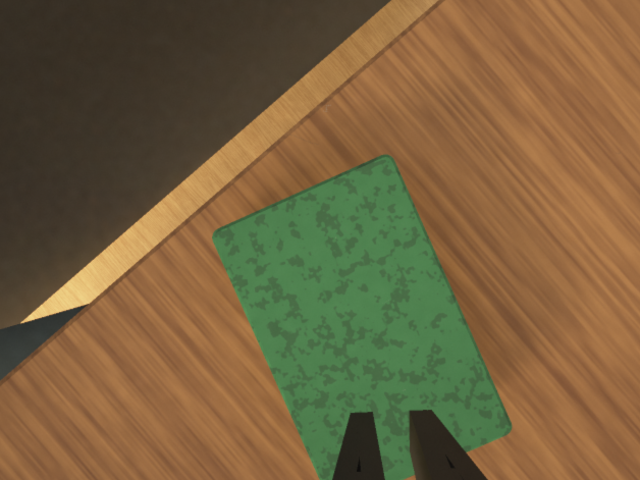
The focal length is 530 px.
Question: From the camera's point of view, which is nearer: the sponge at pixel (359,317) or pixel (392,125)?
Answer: sponge at pixel (359,317)

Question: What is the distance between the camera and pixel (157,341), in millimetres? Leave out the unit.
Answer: 192

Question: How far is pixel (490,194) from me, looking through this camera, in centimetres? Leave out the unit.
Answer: 18.8

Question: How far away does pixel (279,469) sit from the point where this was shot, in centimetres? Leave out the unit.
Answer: 19.1

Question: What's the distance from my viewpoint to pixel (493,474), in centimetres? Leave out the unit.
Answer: 19.0

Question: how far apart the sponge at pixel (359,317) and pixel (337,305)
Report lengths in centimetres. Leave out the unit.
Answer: 0.8

